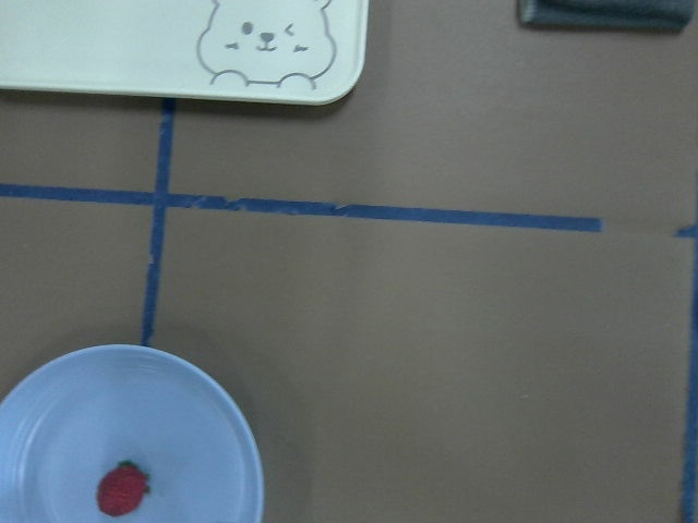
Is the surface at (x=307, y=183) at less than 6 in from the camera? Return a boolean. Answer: false
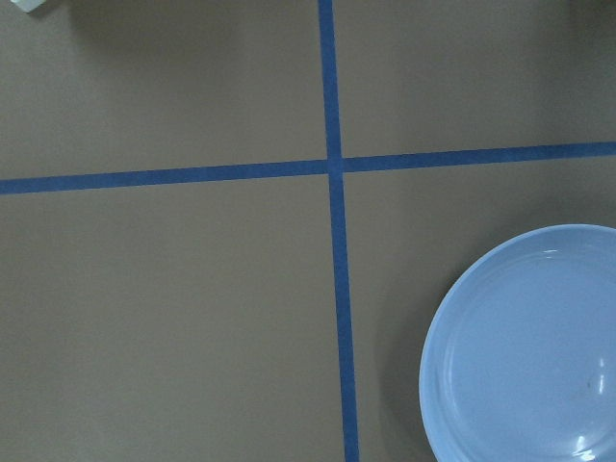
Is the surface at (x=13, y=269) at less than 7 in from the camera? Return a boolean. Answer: false
